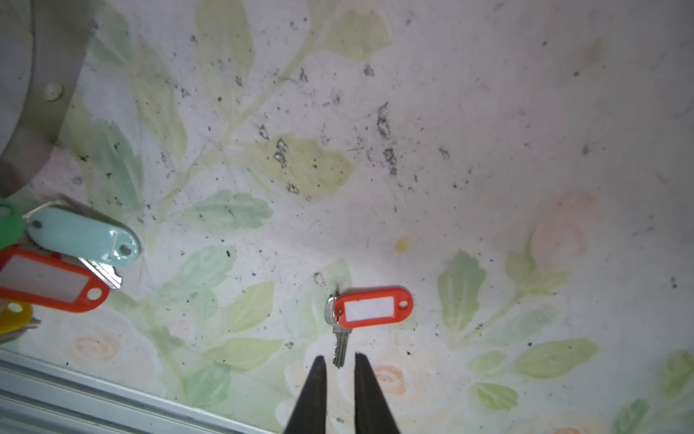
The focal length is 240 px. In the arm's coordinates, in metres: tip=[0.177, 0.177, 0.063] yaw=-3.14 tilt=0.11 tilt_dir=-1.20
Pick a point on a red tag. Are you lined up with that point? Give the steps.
Red tag: pixel (371, 307)
Spot straight below the gripper: (340, 284)
Offset right in the image ≈ 0.019 m
Offset up in the image ≈ -0.014 m
Image right, in the arm's axes = (cos(yaw), sin(yaw)) = (cos(-3.14), sin(-3.14)) = (-1.000, -0.002)
Image up, in the arm's axes = (-sin(yaw), cos(yaw)) = (0.002, -1.000)
Move = offset right × image right + offset up × image up = 0.019 × (-1.000, -0.002) + (-0.014) × (0.002, -1.000) = (-0.019, 0.014) m
Target = tip + move = (0.177, 0.177) + (-0.019, 0.014) = (0.158, 0.191) m
Length of the move = √((-0.019)² + 0.014²) = 0.024 m
Lined up (within 0.02 m)? 0.024 ≥ 0.02, so no
